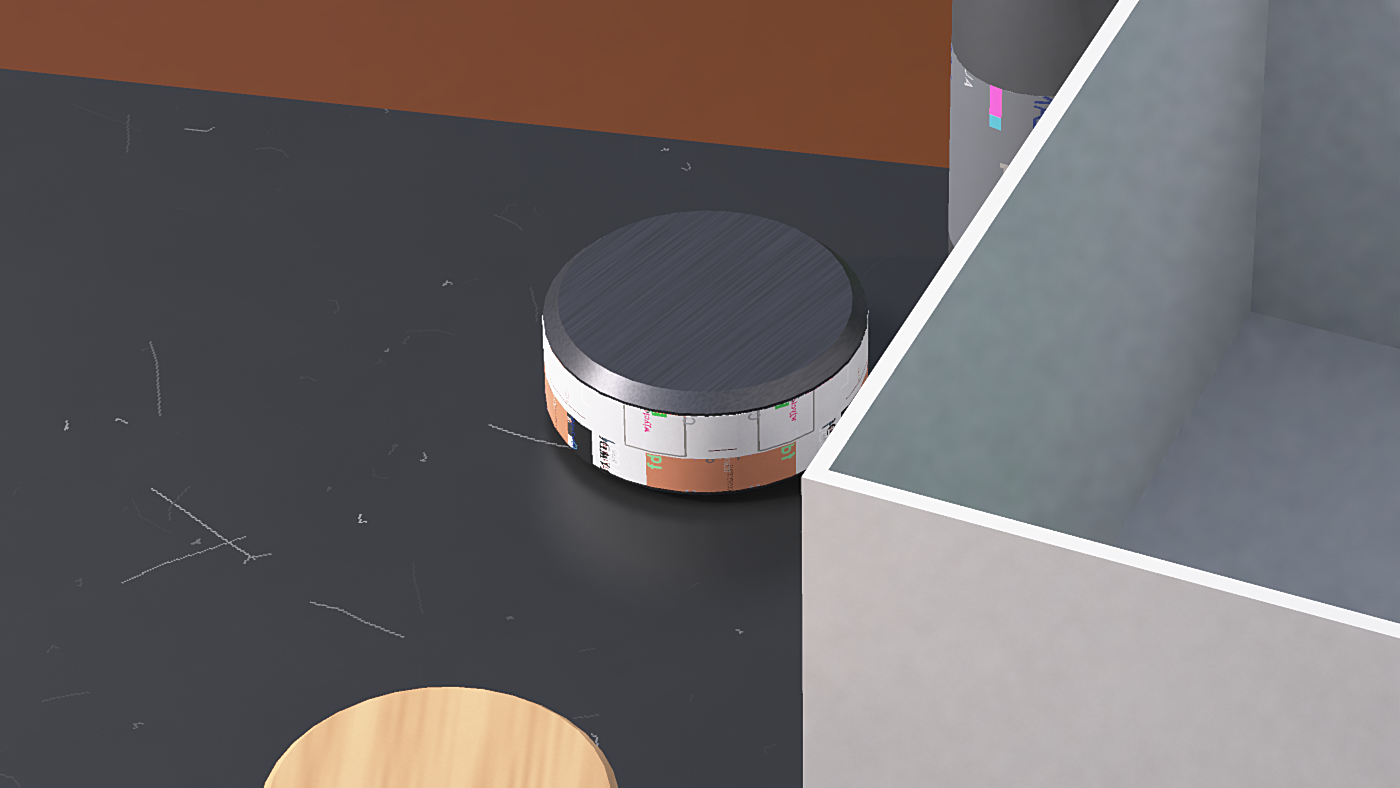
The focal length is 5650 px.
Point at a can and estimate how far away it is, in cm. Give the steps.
Position in the image: (703, 352)
Endpoints: (544, 354), (867, 354)
Size in pixels = 867 − 544 = 323 px
True size ≈ 8.4 cm
Depth = focal length × true size / size in pixels = 5650 × 8.4 / 323 = 146.9 cm
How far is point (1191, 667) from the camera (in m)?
1.191
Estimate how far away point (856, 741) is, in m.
1.246
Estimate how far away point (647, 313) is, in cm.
146.9
